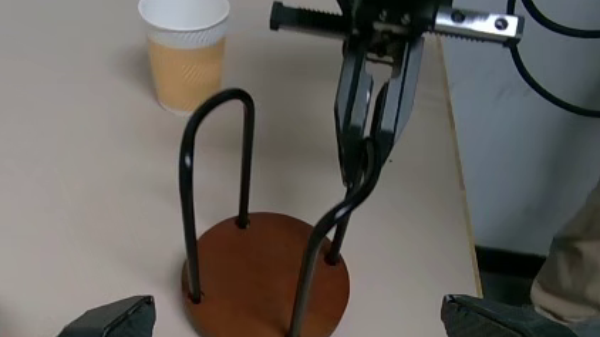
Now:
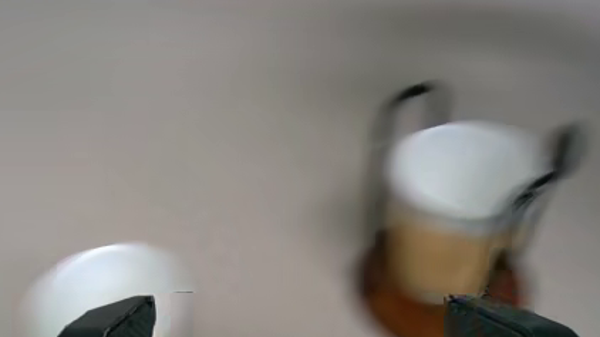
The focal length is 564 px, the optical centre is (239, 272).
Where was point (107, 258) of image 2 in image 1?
out of view
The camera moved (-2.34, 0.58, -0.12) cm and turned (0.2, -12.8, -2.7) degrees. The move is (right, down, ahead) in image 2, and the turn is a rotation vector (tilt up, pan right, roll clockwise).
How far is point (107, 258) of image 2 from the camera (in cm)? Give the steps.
In image 1: out of view, so can't triangulate
Depth ≈ 28.6 cm
